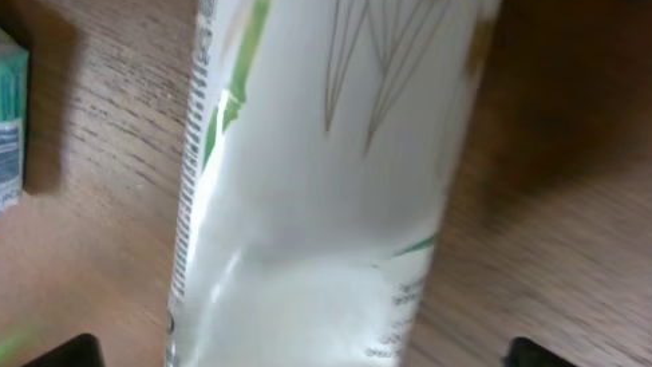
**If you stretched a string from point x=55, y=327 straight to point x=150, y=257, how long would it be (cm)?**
10.6 cm or so.

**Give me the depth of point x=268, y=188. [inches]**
2.8 in, roughly.

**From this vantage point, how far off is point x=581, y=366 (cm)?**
Estimated at 12.0 cm.

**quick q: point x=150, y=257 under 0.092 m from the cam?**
No.

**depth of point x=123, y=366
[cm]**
Around 21.3 cm.

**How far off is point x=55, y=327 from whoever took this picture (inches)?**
About 8.9 in.

